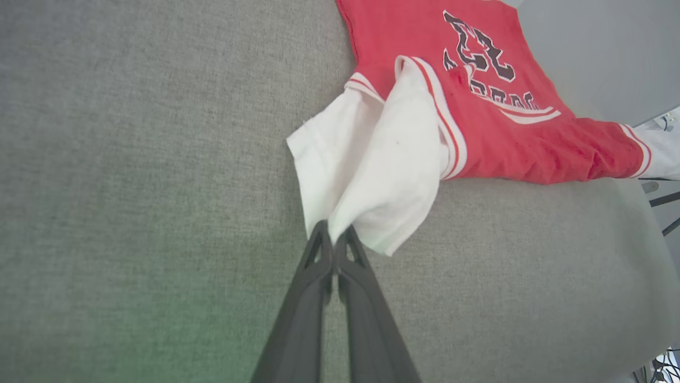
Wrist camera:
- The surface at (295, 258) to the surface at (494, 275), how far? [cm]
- ~13.5 centimetres.
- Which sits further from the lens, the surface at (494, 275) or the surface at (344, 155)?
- The surface at (494, 275).
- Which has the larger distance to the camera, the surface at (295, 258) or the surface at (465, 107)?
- The surface at (465, 107).
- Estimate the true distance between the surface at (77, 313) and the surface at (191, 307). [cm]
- ~3.9 centimetres.
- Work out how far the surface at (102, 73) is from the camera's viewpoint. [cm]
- ~11.0 centimetres.
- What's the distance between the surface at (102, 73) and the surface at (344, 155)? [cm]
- ~11.6 centimetres.
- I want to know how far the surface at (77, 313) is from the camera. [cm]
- ~8.6 centimetres.
